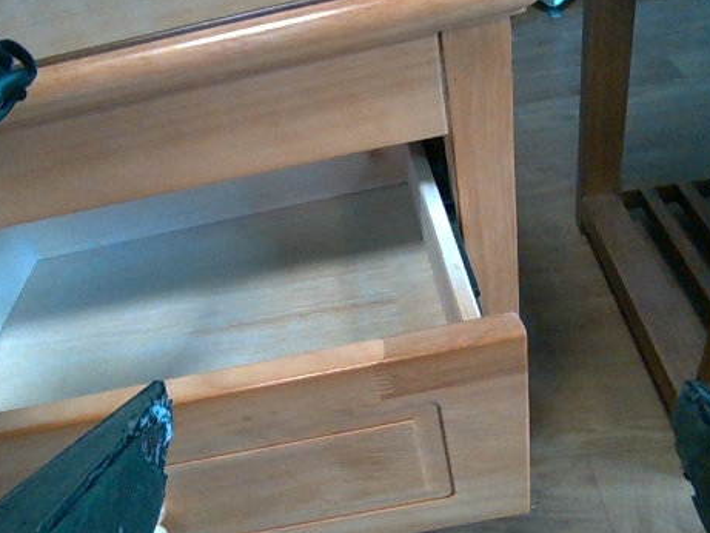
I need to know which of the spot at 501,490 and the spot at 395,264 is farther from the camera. Of the two, the spot at 501,490 and the spot at 395,264, the farther is the spot at 395,264.
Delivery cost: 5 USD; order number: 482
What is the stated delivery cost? 5 USD
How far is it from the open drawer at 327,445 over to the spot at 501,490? The real-world distance between the open drawer at 327,445 and the spot at 501,490 is approximately 9.9 cm.
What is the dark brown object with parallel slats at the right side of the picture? A slatted wooden piece of furniture
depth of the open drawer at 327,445 Along the camera's viewing axis, the open drawer at 327,445 is 27.3 cm out.
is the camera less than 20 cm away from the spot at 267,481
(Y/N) N
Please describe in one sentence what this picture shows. The picture shows a light wooden piece of furniture with an empty drawer pulled open, beside a darker slatted wooden structure on a wood-look floor, with dark gripper fingers visible at the edges.
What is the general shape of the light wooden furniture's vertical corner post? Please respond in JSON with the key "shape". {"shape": "rectangular"}
